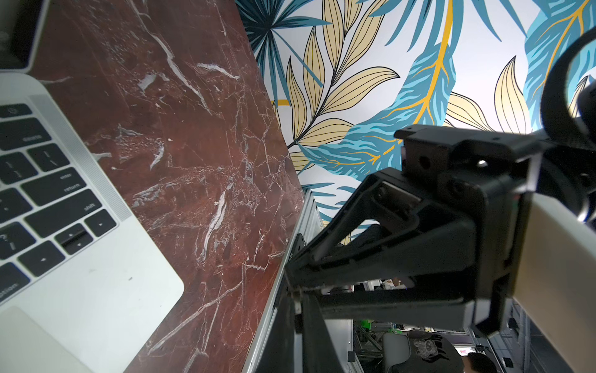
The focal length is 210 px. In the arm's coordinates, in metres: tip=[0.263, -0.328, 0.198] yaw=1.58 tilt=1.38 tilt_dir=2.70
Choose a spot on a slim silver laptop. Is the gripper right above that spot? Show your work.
Slim silver laptop: pixel (92, 286)
Going straight down, the gripper lands at: (82, 319)
Gap right in the picture ~ -0.004 m
Gap up in the picture ~ 0.020 m
Picture right, in the arm's axes = (cos(yaw), sin(yaw)) = (cos(1.58), sin(1.58)) = (-0.009, 1.000)
Picture up, in the arm's axes = (-sin(yaw), cos(yaw)) = (-1.000, -0.009)
Move = gap right * picture right + gap up * picture up = -0.004 * (-0.009, 1.000) + 0.020 * (-1.000, -0.009) = (-0.020, -0.004) m
New position = tip + move = (0.263, -0.328) + (-0.020, -0.004) = (0.243, -0.332) m
Length of the move = sqrt((-0.020)**2 + (-0.004)**2) = 0.02040 m
Lined up (within 0.02 m)? 0.02040 >= 0.02, so no
